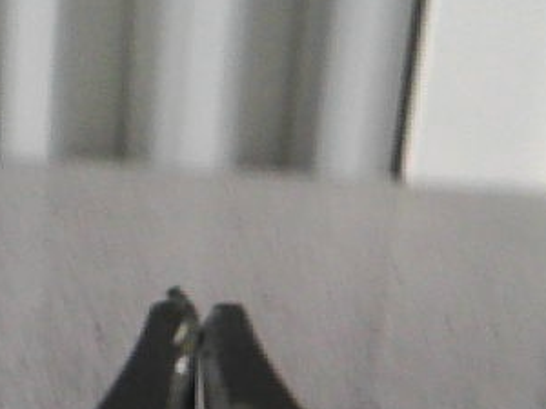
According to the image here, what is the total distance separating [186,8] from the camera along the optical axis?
65.6 cm

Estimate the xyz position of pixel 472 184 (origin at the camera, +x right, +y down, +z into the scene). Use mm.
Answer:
(150, -16, 690)

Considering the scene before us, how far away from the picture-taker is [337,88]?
684 mm

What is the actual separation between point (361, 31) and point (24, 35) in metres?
0.252

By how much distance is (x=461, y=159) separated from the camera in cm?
69.3

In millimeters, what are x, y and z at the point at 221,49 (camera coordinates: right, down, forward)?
(-38, -115, 656)

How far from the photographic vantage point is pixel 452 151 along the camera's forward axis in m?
0.691

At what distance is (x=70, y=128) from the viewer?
0.667 metres

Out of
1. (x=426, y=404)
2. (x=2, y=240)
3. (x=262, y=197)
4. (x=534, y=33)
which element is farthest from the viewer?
(x=534, y=33)

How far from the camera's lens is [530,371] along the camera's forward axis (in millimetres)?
413

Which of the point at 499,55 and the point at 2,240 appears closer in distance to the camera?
the point at 2,240

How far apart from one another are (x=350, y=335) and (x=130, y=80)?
0.338 m

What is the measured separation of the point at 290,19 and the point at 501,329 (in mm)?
322

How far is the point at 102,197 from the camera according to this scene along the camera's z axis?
23.03 inches

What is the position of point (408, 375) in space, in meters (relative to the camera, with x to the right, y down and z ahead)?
(0.057, 0.072, 0.395)

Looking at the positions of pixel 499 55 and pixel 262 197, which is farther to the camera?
pixel 499 55

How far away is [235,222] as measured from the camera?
1.831ft

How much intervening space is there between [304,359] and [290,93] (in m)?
0.342

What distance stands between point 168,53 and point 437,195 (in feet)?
0.740

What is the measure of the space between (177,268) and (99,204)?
4.38 inches

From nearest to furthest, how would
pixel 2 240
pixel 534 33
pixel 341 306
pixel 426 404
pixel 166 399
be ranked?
pixel 166 399 < pixel 426 404 < pixel 341 306 < pixel 2 240 < pixel 534 33

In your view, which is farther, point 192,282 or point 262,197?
point 262,197

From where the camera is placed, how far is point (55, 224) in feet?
1.723
